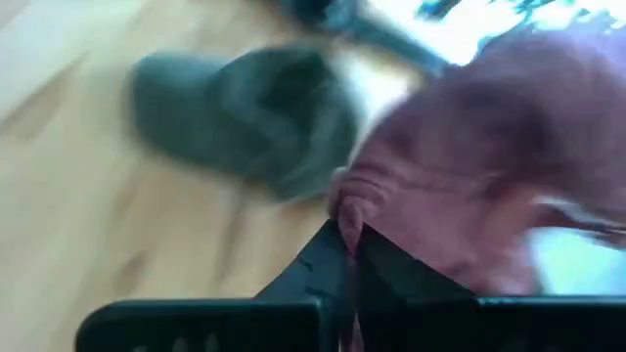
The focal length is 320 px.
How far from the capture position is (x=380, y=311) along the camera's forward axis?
0.07 metres

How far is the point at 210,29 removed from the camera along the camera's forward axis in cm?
40.3

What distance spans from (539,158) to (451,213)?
0.165 feet

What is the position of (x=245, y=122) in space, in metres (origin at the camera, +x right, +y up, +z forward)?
(-0.075, 0.057, 0.333)

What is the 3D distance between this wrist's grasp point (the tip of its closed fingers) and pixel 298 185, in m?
0.23

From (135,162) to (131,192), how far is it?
30mm

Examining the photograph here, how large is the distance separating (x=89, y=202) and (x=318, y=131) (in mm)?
225

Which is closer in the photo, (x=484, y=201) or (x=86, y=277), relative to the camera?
(x=484, y=201)

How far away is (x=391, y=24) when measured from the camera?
53.1 centimetres

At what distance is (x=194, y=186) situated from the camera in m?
0.31

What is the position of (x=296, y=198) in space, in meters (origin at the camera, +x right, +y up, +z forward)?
(-0.021, -0.022, 0.340)

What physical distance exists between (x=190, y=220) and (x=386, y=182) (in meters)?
0.23

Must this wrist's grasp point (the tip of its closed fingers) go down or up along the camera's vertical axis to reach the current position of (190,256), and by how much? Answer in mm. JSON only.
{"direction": "down", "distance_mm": 51}

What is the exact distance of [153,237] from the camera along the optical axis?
273mm

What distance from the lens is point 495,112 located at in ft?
0.45

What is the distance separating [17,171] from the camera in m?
0.26

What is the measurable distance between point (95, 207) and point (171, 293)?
0.10m

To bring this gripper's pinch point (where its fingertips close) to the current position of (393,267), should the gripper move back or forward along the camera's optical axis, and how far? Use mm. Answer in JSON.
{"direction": "back", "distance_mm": 38}

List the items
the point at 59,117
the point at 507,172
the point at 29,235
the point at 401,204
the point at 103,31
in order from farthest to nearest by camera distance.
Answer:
the point at 103,31 > the point at 59,117 > the point at 29,235 > the point at 507,172 > the point at 401,204

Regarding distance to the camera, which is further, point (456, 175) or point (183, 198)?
point (183, 198)

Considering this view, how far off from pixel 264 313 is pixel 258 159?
301mm

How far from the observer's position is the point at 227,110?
33.3 cm

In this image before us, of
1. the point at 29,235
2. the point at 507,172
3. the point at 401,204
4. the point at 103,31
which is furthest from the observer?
the point at 103,31

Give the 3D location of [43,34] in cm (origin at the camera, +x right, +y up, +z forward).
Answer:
(-27.5, 14.3, 31.7)

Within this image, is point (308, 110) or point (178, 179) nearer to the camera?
point (178, 179)

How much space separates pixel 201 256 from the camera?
11.06 inches

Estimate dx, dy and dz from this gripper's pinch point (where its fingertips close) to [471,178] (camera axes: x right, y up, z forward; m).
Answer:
(0.057, 0.018, 0.030)
